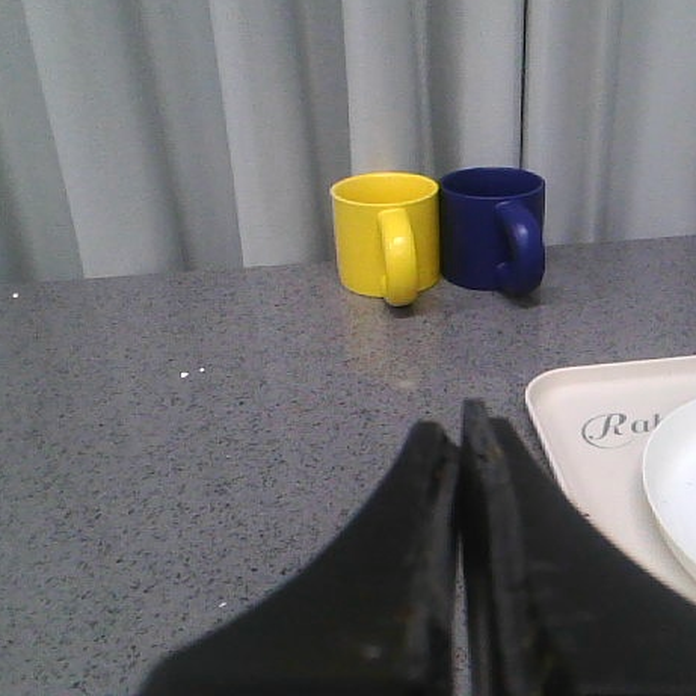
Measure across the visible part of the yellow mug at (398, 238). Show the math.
Physical span ≈ 8.4 cm
Opposite edges: (336, 241), (438, 237)
Span in pixels = √((438 - 336)² + (241 - 237)²) = 102 px
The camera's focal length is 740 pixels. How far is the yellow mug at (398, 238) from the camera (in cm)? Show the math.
Distance = focal length · physical span / span in pixels = 740 · 8.4 / 102 = 60.9 cm
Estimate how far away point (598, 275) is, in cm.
63.7
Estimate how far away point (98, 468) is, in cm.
41.4
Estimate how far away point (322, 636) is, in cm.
6.2
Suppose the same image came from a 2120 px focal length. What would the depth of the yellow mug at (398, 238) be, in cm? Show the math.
Distance = focal length · physical span / span in pixels = 2120 · 8.4 / 102 = 174.6 cm
